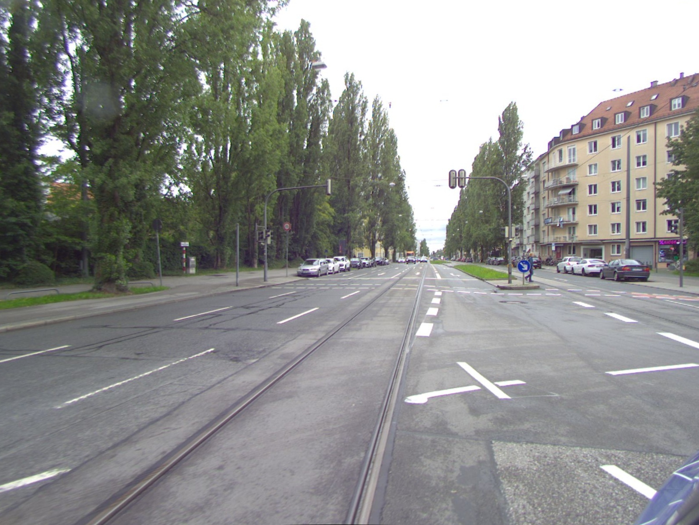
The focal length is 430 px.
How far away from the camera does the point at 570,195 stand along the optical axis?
63.9 m

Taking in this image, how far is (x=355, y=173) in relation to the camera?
4894 centimetres

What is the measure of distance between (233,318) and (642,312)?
10.3 m

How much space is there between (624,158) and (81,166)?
62815 mm

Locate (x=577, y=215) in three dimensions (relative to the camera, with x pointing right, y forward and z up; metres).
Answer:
(32.08, 61.91, 6.41)

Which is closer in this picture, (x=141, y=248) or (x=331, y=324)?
(x=331, y=324)

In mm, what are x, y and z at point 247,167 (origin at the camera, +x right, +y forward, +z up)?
(-8220, 34388, 7263)

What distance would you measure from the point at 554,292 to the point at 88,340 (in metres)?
15.7

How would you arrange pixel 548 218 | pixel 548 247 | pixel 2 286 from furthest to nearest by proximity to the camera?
1. pixel 548 247
2. pixel 548 218
3. pixel 2 286

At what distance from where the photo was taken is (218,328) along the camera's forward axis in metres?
9.16

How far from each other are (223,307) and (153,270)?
15.9 meters

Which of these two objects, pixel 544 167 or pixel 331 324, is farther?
pixel 544 167

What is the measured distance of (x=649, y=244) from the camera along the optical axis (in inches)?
2193

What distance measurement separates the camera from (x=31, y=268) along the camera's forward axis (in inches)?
764

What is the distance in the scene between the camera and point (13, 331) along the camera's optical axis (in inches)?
371

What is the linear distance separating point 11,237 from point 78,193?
467 centimetres

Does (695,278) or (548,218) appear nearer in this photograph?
(695,278)

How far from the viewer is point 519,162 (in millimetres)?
74778

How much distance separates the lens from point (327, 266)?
37.4 metres

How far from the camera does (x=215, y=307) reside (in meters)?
13.1

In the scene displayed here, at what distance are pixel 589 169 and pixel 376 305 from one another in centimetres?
6024

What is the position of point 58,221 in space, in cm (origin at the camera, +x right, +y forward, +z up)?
(-1583, 2320, 215)

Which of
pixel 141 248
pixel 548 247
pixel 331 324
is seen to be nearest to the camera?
pixel 331 324
